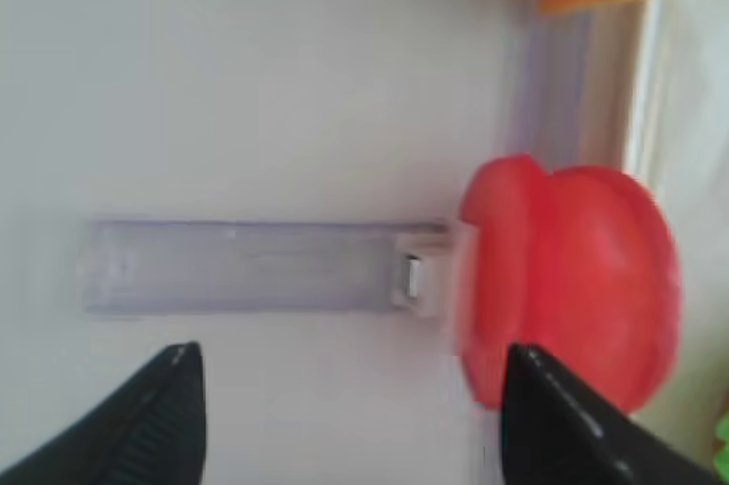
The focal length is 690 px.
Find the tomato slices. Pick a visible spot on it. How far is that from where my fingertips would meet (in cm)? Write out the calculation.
Where the fingertips would meet: pixel (356, 371), depth: about 12.1 cm
Tomato slices: pixel (569, 287), depth: about 20.5 cm
Ahead = object depth - fingertip depth = 20.5 - 12.1 = 8.4 cm
Right of the fingertips: about 6.3 cm
Down from the fingertips: about -0.6 cm
Straight-line distance = sqrt(ahead^2 + right^2 + down^2) = sqrt(8.4^2 + 6.3^2 + (-0.6)^2) = 10.5 cm
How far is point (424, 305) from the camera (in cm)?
22.3
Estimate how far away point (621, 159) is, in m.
0.27
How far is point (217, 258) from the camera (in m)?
0.25
